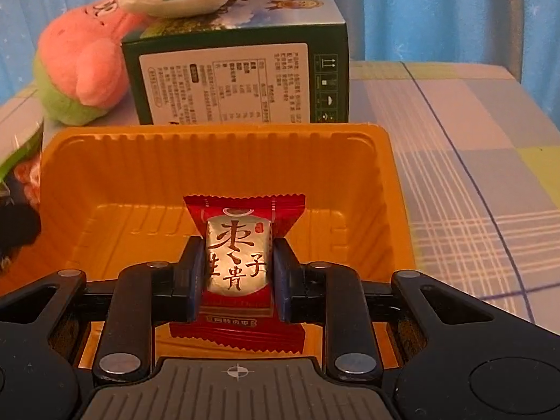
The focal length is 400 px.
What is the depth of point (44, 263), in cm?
27.7
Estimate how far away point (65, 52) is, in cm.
43.7
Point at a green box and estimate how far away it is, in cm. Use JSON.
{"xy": [269, 59], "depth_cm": 34.4}
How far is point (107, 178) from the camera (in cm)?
33.5
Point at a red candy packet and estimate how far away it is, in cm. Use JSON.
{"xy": [245, 321], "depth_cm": 12.3}
